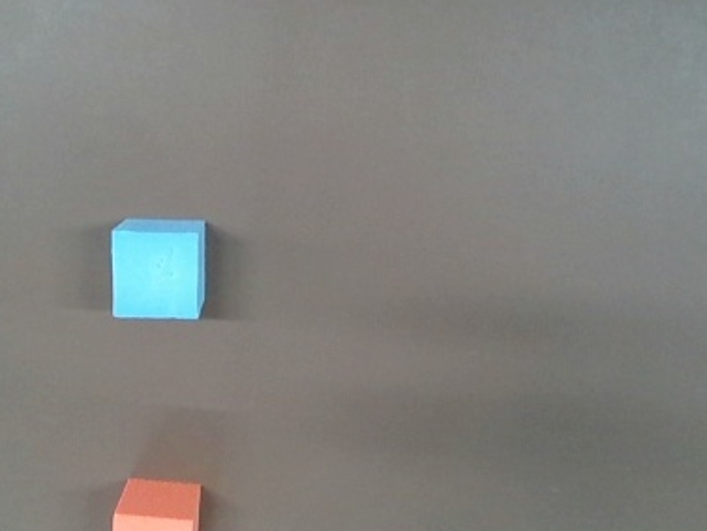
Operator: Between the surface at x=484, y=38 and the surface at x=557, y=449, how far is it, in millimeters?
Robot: Approximately 329 mm.
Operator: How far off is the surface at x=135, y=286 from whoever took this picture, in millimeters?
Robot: Approximately 481 mm.
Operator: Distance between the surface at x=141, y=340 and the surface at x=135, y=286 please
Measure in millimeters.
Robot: Approximately 87 mm.
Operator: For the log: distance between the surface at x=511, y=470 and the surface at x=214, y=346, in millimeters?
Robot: Approximately 264 mm.
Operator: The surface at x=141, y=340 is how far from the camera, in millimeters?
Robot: Approximately 553 mm.
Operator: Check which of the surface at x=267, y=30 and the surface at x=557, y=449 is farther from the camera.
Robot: The surface at x=557, y=449.
